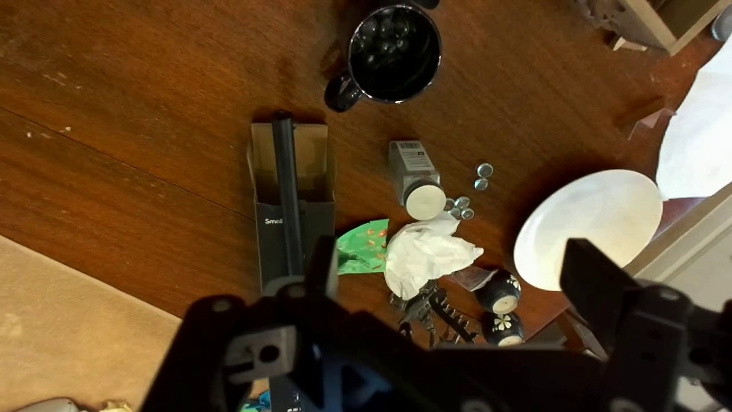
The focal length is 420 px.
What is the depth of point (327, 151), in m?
0.495
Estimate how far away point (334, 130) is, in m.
0.487
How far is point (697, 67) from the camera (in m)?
0.512
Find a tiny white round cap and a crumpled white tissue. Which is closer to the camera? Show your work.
Tiny white round cap: at (424, 202), depth ~ 43.0 cm
Crumpled white tissue: at (426, 254), depth ~ 58.3 cm
Depths: 43.0 < 58.3
Closer to the camera: tiny white round cap
